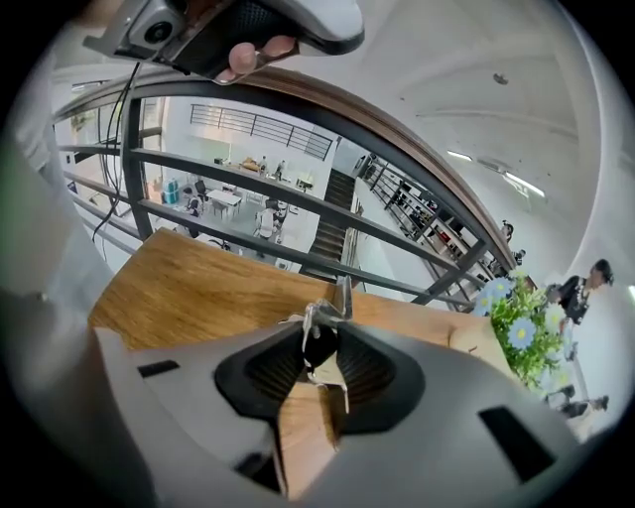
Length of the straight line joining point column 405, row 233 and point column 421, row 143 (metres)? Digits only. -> 2.897
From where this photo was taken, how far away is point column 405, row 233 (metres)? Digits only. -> 2.726
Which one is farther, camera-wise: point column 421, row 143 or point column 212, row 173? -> point column 212, row 173
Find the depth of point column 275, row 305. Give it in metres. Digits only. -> 0.142
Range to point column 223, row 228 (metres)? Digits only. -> 0.401
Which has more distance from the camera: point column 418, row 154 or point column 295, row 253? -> point column 295, row 253
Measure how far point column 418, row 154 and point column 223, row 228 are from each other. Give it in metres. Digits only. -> 0.535
